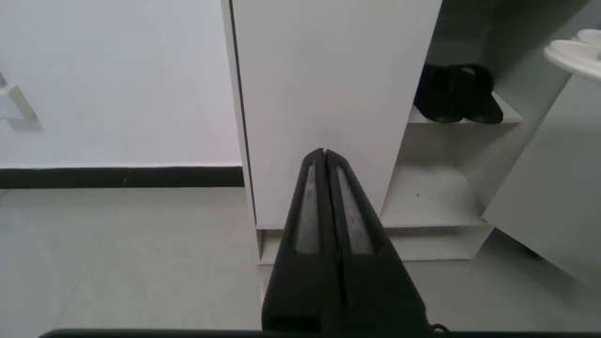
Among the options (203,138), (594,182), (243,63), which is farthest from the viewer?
(203,138)

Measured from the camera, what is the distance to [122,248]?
72.3 cm

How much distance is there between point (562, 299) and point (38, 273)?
115.2cm

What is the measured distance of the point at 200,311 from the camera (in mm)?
622

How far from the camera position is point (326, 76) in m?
0.395

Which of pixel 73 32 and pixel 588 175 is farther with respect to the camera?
pixel 73 32

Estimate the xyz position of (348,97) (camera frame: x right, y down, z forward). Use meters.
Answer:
(0.069, -0.102, 0.418)

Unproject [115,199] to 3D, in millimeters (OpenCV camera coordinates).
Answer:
(-497, 73, 831)

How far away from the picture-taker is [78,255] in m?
0.710

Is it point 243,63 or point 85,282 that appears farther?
point 85,282

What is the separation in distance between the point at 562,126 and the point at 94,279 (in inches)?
36.35

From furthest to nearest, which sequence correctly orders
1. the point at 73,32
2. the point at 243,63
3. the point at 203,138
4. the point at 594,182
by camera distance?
the point at 203,138
the point at 73,32
the point at 594,182
the point at 243,63

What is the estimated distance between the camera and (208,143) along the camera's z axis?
78.2 cm

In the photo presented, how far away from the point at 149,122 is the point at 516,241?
94.6cm

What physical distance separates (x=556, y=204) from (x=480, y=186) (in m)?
0.163

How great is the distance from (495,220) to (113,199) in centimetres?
92.0

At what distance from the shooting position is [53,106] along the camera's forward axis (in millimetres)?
704

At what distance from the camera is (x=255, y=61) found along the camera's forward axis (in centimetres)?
37.4

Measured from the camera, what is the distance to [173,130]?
29.78 inches

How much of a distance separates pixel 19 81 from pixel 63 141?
0.158 m

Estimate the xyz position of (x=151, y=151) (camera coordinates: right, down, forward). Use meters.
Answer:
(-0.378, -0.054, 0.793)

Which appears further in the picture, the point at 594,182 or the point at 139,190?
the point at 139,190

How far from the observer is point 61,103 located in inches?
27.61
